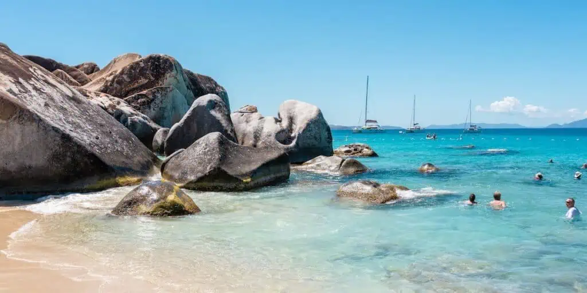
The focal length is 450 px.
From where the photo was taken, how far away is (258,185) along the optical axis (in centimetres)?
1330

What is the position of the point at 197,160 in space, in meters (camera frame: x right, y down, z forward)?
(-2.72, 0.40, 12.67)

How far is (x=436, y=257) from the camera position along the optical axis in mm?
6781

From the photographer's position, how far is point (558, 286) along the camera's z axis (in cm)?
577

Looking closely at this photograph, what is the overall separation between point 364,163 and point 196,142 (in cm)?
1376

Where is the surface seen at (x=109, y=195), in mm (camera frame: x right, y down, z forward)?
(-4435, 1179, 10758)

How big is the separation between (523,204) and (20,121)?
12.5 m

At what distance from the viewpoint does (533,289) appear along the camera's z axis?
18.4ft

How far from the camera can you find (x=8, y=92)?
34.0ft

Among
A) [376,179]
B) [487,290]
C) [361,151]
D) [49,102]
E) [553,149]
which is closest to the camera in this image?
[487,290]

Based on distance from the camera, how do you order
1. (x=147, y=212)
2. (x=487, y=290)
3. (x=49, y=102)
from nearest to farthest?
(x=487, y=290), (x=147, y=212), (x=49, y=102)

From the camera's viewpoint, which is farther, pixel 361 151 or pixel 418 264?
pixel 361 151

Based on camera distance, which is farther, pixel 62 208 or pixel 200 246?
pixel 62 208

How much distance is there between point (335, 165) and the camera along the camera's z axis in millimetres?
18875

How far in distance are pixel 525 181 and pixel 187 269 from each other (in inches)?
591

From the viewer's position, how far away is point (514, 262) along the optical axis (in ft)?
21.8

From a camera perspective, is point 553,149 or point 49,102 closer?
point 49,102

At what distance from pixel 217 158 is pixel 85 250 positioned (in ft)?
20.3

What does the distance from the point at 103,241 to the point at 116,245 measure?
325 mm

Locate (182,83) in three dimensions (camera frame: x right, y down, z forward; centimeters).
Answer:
(-853, -480, 3422)

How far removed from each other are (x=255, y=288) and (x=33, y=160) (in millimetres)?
7595

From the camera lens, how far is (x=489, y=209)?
428 inches

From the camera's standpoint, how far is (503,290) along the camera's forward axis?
554 centimetres
